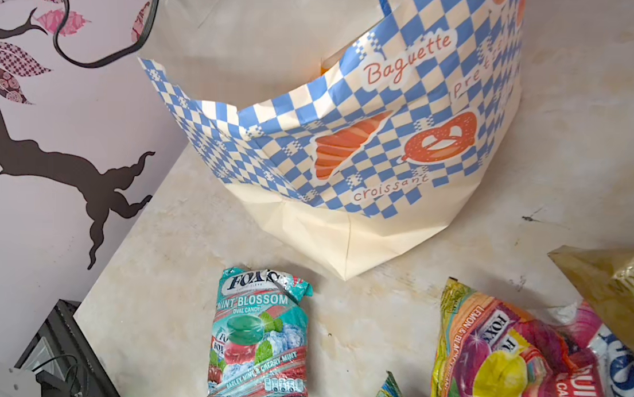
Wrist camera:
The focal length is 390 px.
Identify whichever of pixel (77, 212) and pixel (565, 132) lies farther from the camera. pixel (77, 212)
Give the range difference of pixel (606, 209) relative to pixel (337, 109). [centimeters] Number only. 15.9
Which of these two is further from the camera: pixel (576, 83), pixel (144, 126)? pixel (144, 126)
How far is it from pixel (144, 126) over to pixel (576, 83) in centimeters? Number only. 62.3
What's the camera's distance to pixel (507, 347) in centimeters? Number only. 32.0
